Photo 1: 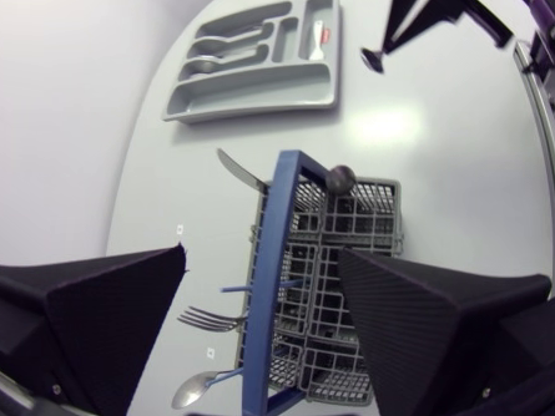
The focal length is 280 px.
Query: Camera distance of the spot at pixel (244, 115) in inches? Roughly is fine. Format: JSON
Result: {"estimate_in": 20}
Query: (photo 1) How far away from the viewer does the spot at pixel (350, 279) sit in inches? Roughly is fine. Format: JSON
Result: {"estimate_in": 4}
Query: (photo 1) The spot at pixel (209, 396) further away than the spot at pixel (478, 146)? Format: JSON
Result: {"estimate": true}
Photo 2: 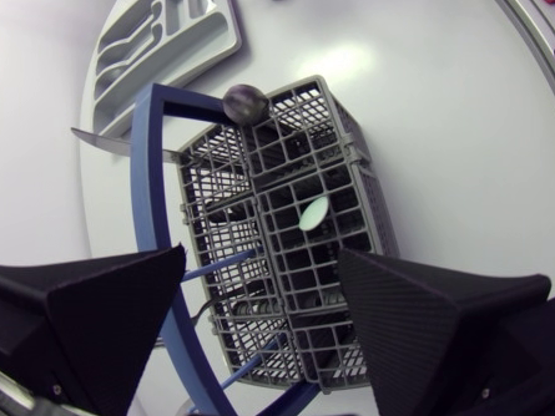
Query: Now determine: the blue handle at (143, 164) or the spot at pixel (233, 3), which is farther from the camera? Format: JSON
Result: {"estimate": "spot at pixel (233, 3)"}
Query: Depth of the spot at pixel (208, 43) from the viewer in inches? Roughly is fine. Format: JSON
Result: {"estimate_in": 15}
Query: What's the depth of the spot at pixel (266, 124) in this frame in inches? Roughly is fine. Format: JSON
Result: {"estimate_in": 8}
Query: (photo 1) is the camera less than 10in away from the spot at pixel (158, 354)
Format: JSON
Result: {"estimate": false}
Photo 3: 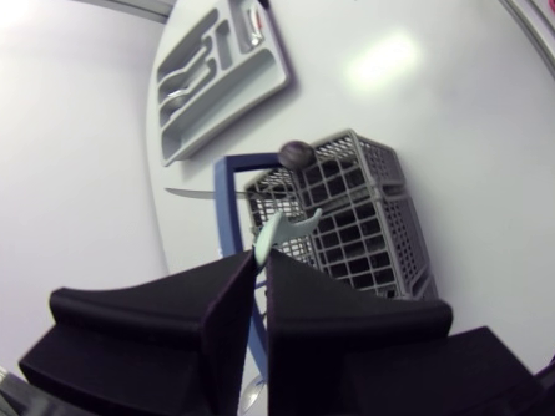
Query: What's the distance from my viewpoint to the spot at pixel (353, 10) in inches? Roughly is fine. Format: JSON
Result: {"estimate_in": 13}
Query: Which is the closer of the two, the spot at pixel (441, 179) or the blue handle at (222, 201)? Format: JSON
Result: {"estimate": "blue handle at (222, 201)"}
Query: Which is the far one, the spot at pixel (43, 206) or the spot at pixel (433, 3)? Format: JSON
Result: {"estimate": "spot at pixel (43, 206)"}
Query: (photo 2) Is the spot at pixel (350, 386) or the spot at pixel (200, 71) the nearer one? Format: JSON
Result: {"estimate": "spot at pixel (350, 386)"}
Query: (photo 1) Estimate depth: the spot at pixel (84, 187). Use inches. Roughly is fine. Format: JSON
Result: {"estimate_in": 23}
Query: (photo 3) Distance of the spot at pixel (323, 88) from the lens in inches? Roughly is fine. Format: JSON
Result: {"estimate_in": 15}
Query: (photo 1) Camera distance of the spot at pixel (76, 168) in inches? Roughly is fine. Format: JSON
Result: {"estimate_in": 22}
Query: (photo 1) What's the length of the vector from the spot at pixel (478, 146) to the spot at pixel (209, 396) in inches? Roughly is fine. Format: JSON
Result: {"estimate_in": 23}
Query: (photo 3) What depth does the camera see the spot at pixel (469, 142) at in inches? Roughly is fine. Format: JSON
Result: {"estimate_in": 10}
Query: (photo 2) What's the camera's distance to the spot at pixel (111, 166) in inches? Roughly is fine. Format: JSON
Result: {"estimate_in": 20}
